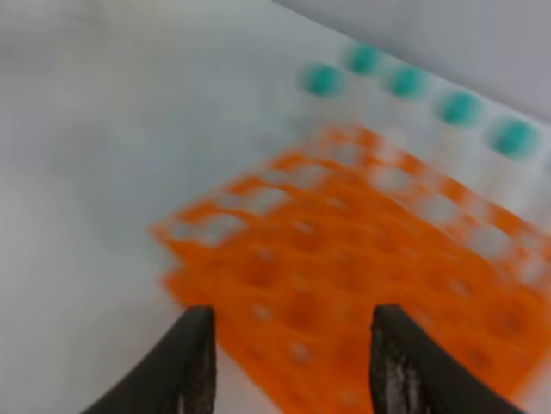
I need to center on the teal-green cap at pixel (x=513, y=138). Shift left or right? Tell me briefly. From what I can see, right.
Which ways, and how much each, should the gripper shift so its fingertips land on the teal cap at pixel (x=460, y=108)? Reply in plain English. To get to the teal cap at pixel (x=460, y=108): 118 mm right, 4 mm up and 224 mm forward.
